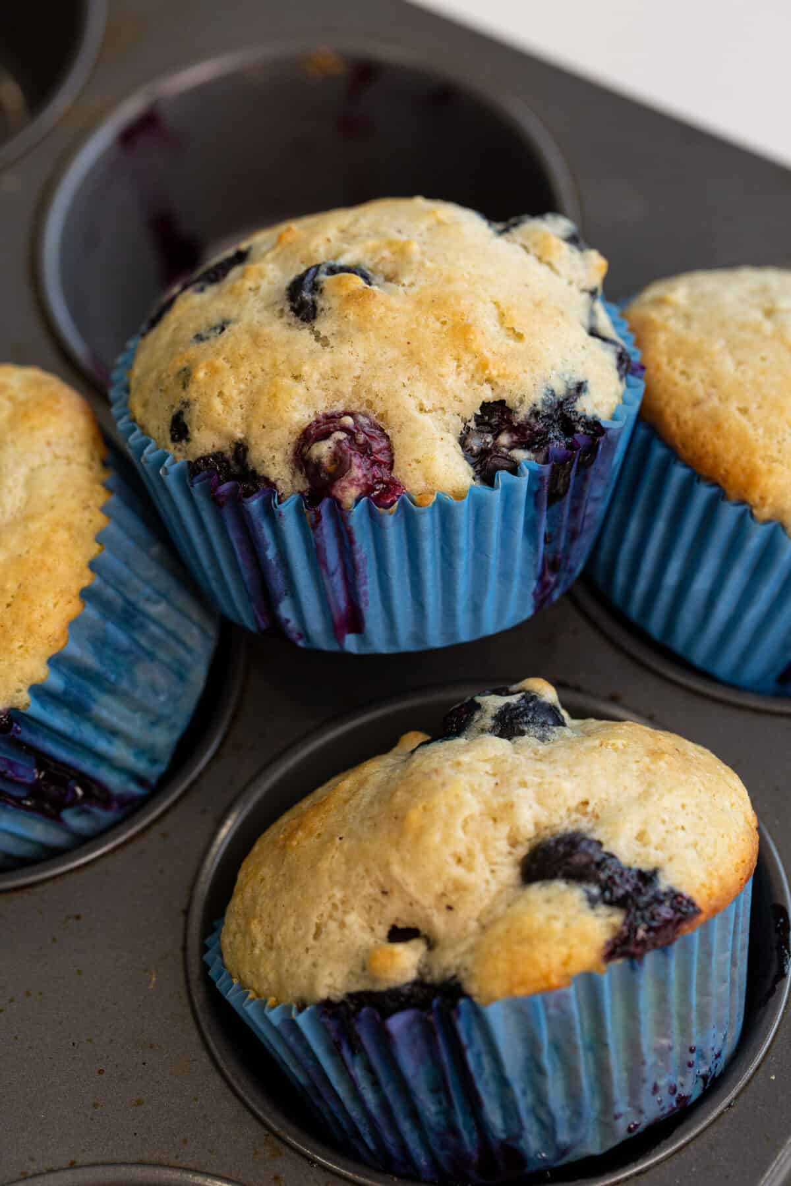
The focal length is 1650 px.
Give your best guess for how wide the dark blueberry at (614, 891) is. Give it in millimetres. Leave out the unit.
11
Hey, how wide's the blueberry muffin at (503, 931) (millimetres)? Leave out the unit.
63
